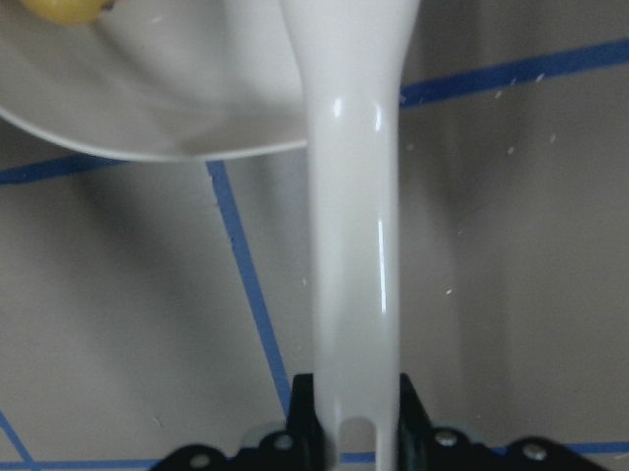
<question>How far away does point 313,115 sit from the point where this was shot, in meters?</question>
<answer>I'd estimate 0.116m.</answer>
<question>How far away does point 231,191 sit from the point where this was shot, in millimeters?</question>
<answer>248mm.</answer>
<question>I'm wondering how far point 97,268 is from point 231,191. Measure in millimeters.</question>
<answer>106mm or so.</answer>
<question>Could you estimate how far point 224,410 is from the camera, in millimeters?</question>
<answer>The depth is 321mm.</answer>
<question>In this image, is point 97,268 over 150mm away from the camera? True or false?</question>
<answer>True.</answer>
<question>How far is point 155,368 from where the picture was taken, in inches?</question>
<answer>12.3in, roughly.</answer>
